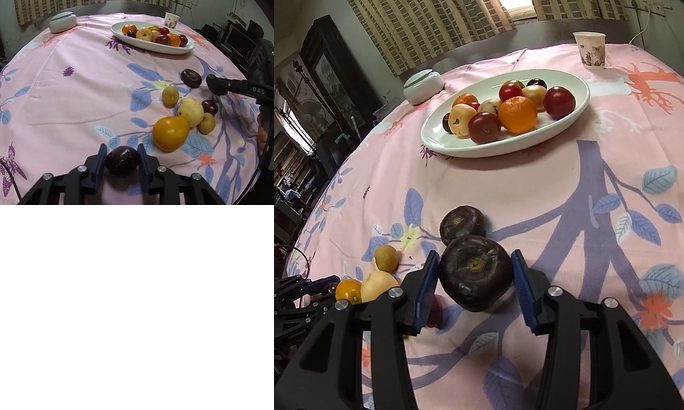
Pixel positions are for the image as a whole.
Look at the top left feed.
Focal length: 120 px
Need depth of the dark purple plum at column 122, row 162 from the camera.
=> around 9.6 cm
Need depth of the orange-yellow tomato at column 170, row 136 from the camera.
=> around 10.6 cm
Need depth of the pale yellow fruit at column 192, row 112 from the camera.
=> around 12.4 cm
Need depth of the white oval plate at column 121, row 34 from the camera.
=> around 22.5 cm
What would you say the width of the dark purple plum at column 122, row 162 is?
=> around 3.1 cm
